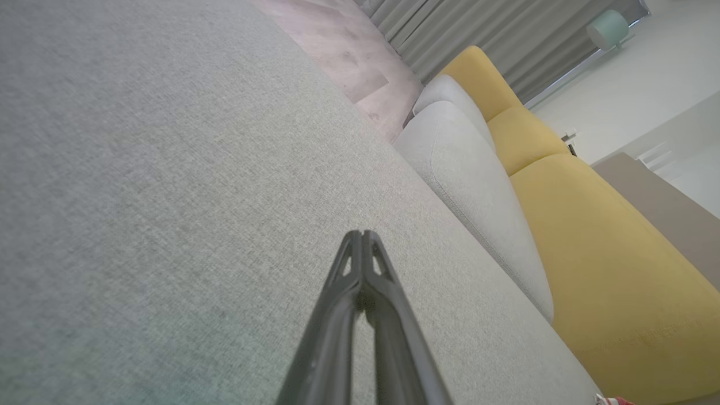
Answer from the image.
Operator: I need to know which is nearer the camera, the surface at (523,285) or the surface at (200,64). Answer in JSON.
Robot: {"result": "surface at (200,64)"}
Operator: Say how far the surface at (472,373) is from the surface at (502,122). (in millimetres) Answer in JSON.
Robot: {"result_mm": 2462}
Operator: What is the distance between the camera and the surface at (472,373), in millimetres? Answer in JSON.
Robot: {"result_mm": 211}
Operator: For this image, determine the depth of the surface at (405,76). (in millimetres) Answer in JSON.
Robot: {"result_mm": 2874}
